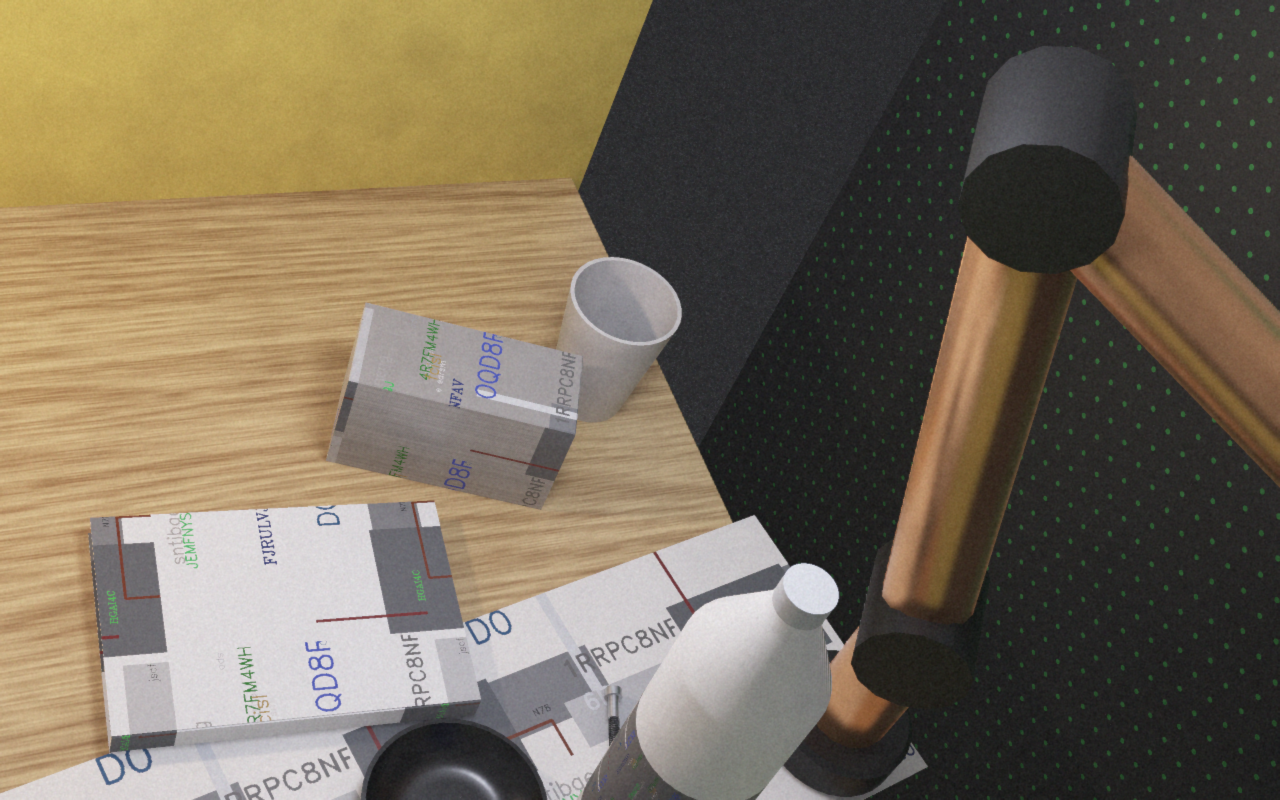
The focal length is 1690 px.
[INFO] the book at pixel (276, 622) observed depth: 108 cm.
[INFO] the cup at pixel (623, 315) observed depth: 129 cm.
[INFO] the bottle at pixel (727, 698) observed depth: 88 cm.
[INFO] pixel (999, 570) observed depth: 150 cm.
